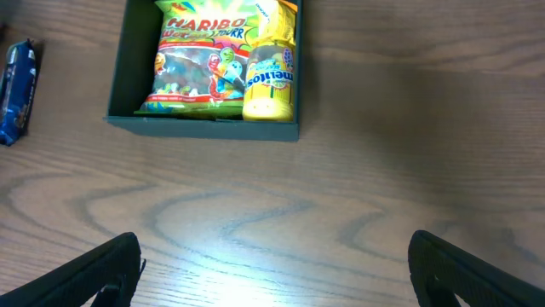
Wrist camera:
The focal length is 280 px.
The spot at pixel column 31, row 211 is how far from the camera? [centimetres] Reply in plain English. 35.4 cm or so.
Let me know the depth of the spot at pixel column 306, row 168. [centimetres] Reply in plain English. It's 33.3 cm away.
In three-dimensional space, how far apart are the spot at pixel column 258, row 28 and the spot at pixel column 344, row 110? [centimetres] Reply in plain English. Best guess: 14.6 cm.
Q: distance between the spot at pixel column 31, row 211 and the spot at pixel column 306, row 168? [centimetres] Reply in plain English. roughly 35.9 cm
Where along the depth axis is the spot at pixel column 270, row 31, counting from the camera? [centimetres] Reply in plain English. Approximately 31.4 cm.
